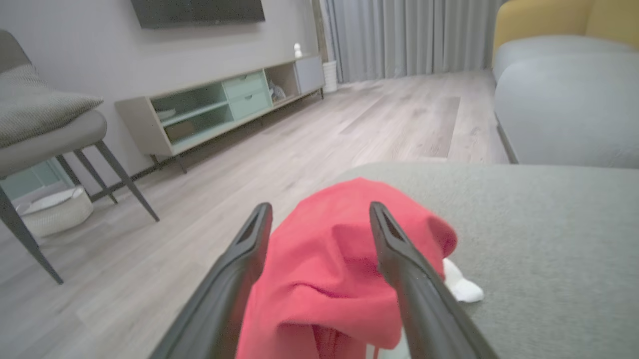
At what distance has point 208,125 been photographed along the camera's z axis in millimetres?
1920

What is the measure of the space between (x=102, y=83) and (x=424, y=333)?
6.577 feet

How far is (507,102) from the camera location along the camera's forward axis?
1.009m

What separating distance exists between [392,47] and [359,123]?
2.072m

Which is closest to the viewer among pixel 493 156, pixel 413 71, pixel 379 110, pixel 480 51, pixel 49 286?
pixel 49 286

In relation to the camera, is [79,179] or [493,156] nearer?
[493,156]

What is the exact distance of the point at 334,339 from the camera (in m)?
0.141

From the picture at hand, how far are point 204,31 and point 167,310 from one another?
6.826 ft

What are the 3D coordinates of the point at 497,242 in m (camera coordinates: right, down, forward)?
(0.162, 0.048, 0.218)

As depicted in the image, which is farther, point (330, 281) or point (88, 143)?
point (88, 143)

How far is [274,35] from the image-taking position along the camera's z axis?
2559 millimetres

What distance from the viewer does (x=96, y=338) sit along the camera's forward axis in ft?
2.067

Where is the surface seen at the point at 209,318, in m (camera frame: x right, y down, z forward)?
(-0.027, 0.031, 0.059)

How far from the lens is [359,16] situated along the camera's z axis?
3.208 metres

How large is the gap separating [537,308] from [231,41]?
258.8 centimetres

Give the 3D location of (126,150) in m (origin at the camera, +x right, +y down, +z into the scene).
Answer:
(-1.275, -0.265, 1.575)

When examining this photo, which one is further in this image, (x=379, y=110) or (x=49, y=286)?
(x=379, y=110)

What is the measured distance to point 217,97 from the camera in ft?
5.926

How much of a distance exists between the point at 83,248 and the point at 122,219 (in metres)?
0.209

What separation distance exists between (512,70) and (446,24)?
2343 millimetres

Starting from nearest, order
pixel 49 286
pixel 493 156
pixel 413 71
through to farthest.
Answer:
pixel 49 286 → pixel 493 156 → pixel 413 71

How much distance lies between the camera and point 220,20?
75.74 inches

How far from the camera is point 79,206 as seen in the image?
1.222 metres
